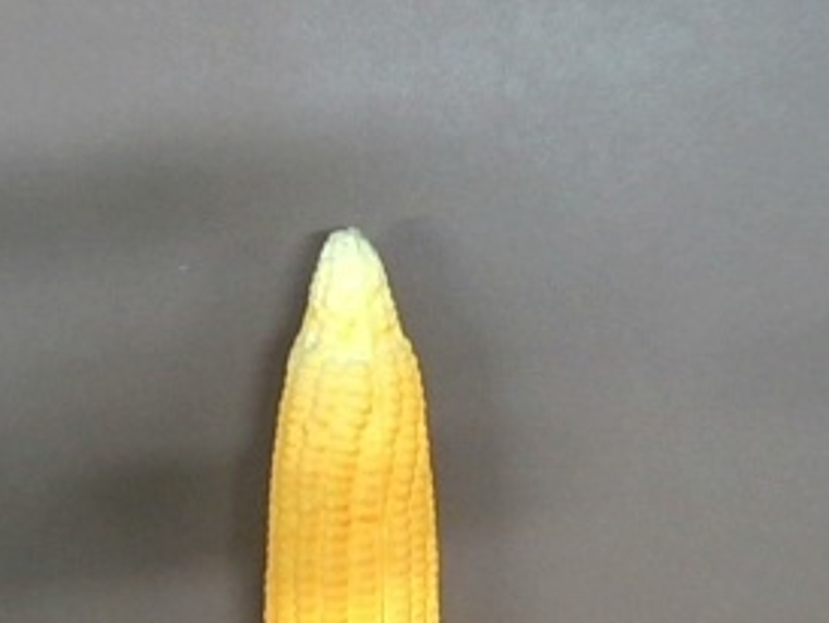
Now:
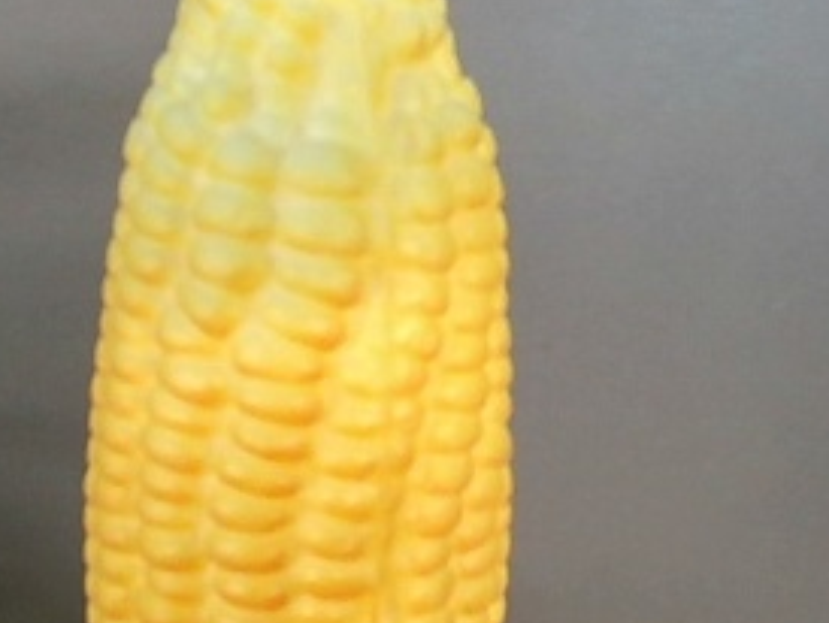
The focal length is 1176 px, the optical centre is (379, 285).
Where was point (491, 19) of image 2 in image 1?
out of view
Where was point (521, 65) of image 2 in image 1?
out of view
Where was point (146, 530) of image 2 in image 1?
moved
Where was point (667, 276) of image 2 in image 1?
out of view
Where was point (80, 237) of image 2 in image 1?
out of view
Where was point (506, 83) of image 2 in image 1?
out of view
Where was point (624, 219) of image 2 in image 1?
out of view
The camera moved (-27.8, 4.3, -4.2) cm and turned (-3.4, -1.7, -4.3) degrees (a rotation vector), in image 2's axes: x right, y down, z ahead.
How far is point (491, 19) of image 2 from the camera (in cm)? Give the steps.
In image 1: out of view, so can't triangulate
Depth ≈ 37.6 cm
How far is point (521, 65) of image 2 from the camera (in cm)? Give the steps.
In image 1: out of view, so can't triangulate
Depth ≈ 37.9 cm
